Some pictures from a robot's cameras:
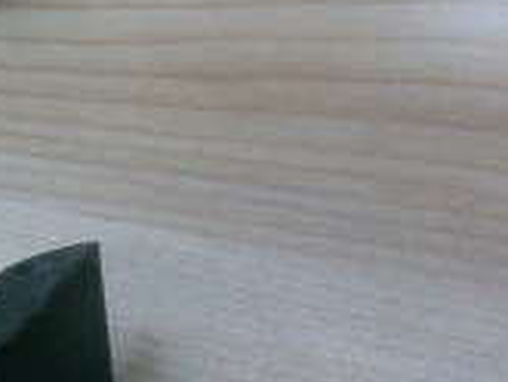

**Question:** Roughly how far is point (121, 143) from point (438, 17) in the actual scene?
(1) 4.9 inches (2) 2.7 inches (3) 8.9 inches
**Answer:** 2

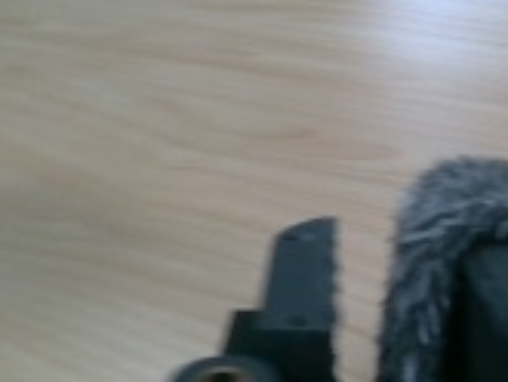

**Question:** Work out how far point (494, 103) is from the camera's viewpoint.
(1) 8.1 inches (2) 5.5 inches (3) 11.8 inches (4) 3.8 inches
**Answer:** 3

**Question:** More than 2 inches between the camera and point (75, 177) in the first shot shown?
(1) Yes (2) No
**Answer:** 1

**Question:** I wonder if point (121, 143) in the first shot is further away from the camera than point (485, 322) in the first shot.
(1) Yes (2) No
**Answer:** 1

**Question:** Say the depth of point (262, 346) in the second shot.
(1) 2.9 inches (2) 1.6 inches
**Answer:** 1

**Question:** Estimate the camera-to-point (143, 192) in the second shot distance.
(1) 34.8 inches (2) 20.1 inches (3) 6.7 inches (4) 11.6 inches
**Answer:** 4

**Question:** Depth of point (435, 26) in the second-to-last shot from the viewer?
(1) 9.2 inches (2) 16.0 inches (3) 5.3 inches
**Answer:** 3

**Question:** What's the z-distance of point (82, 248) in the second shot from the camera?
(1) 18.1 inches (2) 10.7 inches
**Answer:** 2

